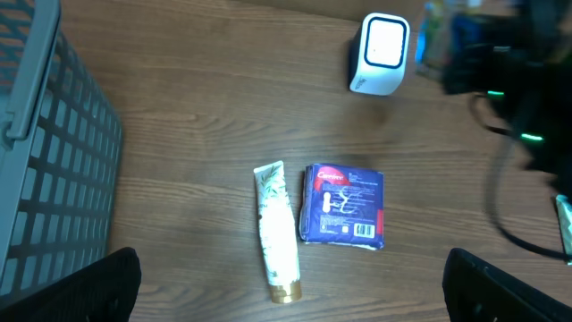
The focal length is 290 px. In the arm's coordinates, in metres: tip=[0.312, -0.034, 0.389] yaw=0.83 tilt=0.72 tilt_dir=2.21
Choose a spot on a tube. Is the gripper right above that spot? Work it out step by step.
Tube: pixel (277, 228)
Spot straight below the gripper: (246, 241)
Offset right in the image ≈ 0.043 m
Offset up in the image ≈ 0.020 m
Image right, in the arm's axes = (cos(yaw), sin(yaw)) = (cos(0.83), sin(0.83)) = (0.675, 0.738)
Image up, in the arm's axes = (-sin(yaw), cos(yaw)) = (-0.738, 0.675)
Move = offset right · image right + offset up · image up = 0.043 · (0.675, 0.738) + 0.020 · (-0.738, 0.675) = (0.014, 0.045) m
New position = tip + move = (0.312, -0.034) + (0.014, 0.045) = (0.326, 0.011) m
Length of the move = √(0.014² + 0.045²) = 0.047 m
Lined up (within 0.02 m)? 0.047 ≥ 0.02, so no
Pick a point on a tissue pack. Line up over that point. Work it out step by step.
Tissue pack: pixel (342, 207)
Spot straight below the gripper: (246, 241)
Offset right in the image ≈ 0.143 m
Offset up in the image ≈ 0.054 m
Image right, in the arm's axes = (cos(yaw), sin(yaw)) = (cos(0.83), sin(0.83)) = (0.675, 0.738)
Image up, in the arm's axes = (-sin(yaw), cos(yaw)) = (-0.738, 0.675)
Move = offset right · image right + offset up · image up = 0.143 · (0.675, 0.738) + 0.054 · (-0.738, 0.675) = (0.057, 0.142) m
New position = tip + move = (0.312, -0.034) + (0.057, 0.142) = (0.369, 0.108) m
Length of the move = √(0.057² + 0.142²) = 0.153 m
Lined up to begin with (within 0.02 m)? 0.153 ≥ 0.02, so no
